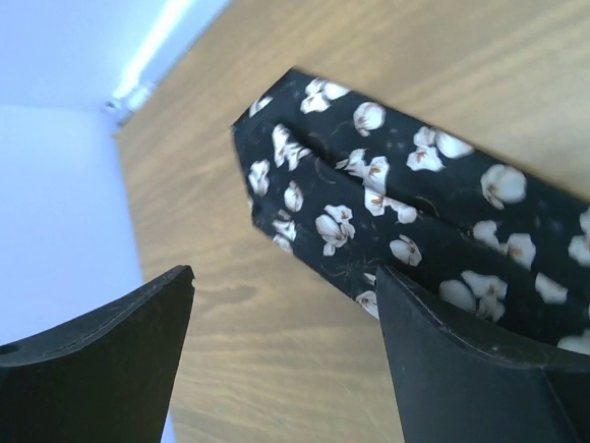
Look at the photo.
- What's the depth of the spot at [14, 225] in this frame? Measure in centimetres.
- 34.9 cm
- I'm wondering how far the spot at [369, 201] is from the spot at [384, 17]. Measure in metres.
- 0.064 m
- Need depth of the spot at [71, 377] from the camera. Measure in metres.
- 0.073 m
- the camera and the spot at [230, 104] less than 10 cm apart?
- No
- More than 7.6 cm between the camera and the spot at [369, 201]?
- Yes
